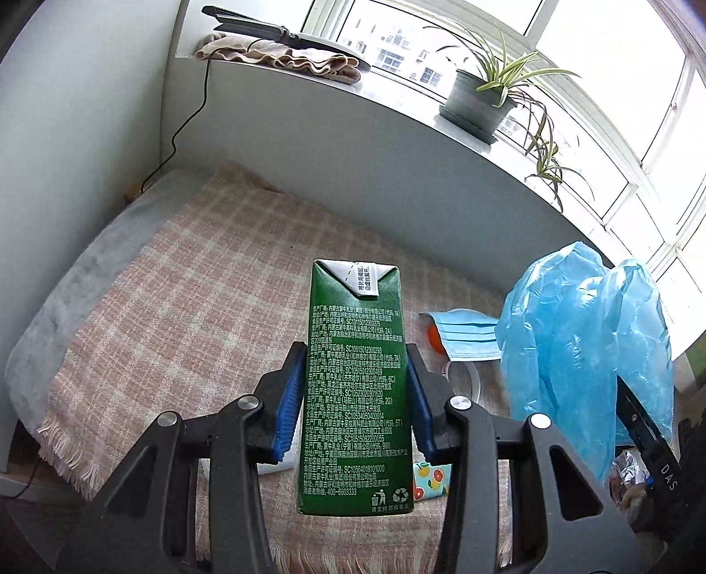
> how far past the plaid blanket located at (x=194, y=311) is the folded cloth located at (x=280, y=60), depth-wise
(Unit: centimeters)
5.3 cm
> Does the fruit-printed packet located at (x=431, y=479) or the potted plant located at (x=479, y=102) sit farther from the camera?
The potted plant
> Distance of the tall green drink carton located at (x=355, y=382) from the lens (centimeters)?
9.7 cm
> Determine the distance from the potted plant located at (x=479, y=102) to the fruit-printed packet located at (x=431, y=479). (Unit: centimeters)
60.0 cm
